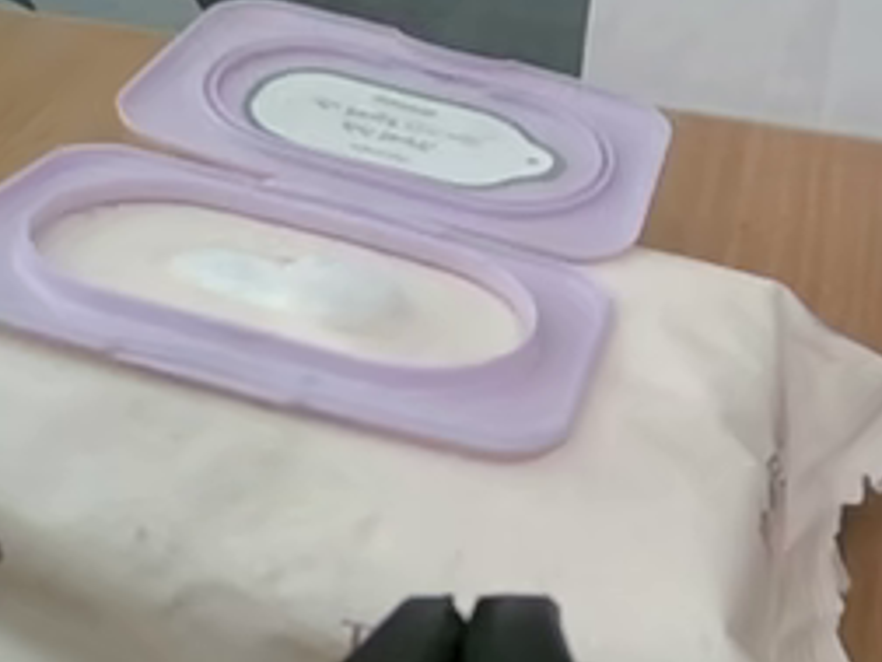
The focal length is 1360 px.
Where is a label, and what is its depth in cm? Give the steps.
Position in the image: (337, 113)
Endpoints: (253, 92), (555, 168)
Span in pixels = √((555 − 253)² + (168 − 92)²) = 311 px
True span ≈ 6.7 cm
Depth = focal length × true span ÷ span in pixels = 1360 × 6.7 ÷ 311 = 29.3 cm
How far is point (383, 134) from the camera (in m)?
0.292
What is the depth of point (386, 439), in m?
0.204
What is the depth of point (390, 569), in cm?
19.0
